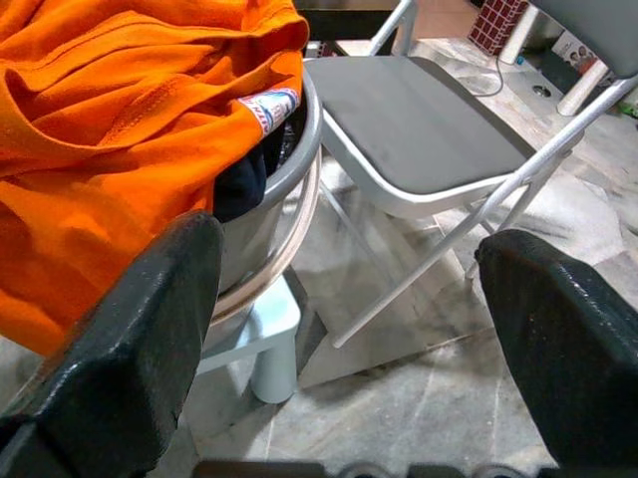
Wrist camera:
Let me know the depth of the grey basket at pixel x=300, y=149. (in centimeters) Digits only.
30.5
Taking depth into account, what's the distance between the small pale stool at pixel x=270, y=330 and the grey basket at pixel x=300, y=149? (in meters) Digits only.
0.332
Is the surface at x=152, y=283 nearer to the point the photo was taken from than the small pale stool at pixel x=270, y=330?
yes
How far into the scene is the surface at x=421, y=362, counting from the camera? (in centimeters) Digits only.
88.2
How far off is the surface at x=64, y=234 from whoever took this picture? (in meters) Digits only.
0.176
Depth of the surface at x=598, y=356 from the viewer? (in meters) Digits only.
0.062
